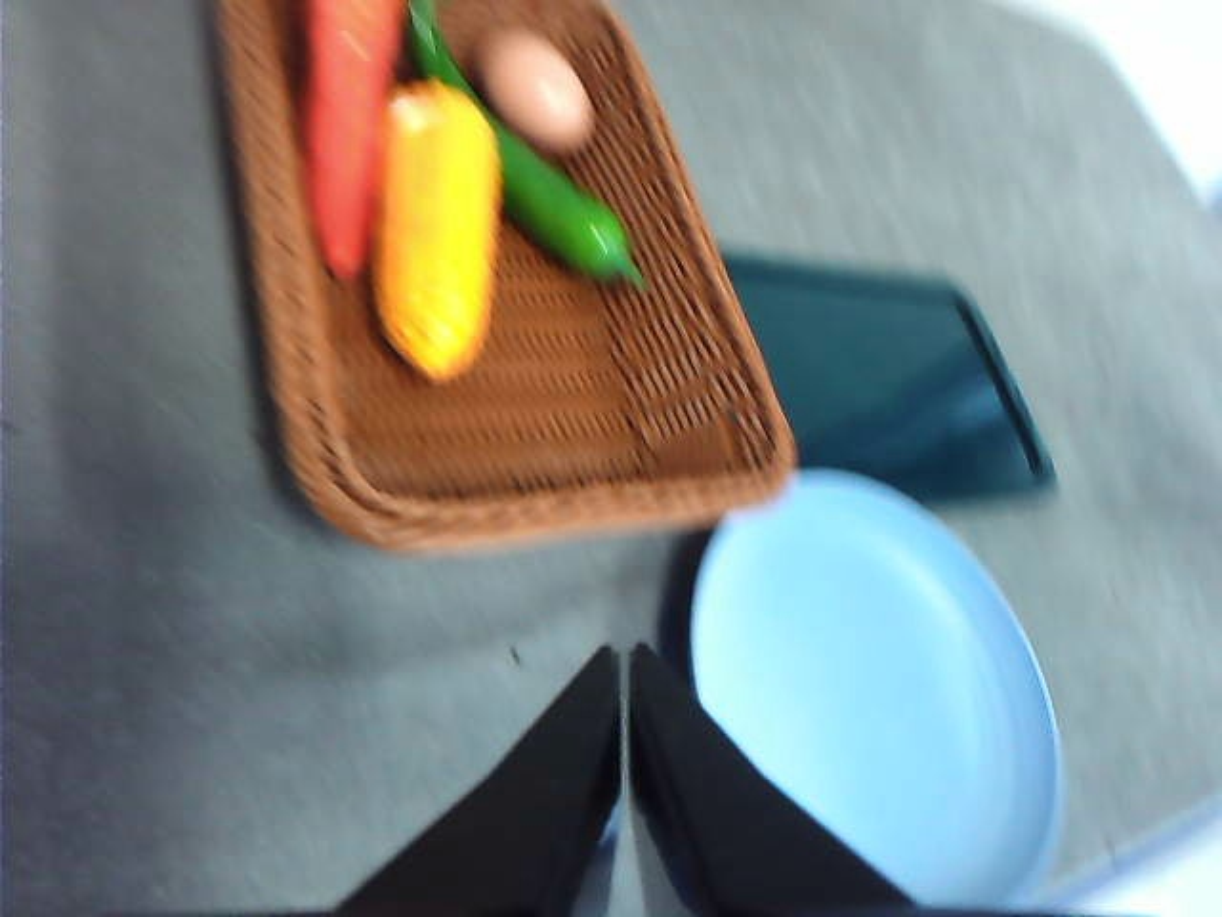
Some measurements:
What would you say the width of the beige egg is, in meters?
0.044
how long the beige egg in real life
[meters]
0.066
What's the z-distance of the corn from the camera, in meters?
0.330
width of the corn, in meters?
0.045
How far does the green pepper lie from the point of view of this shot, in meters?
0.391
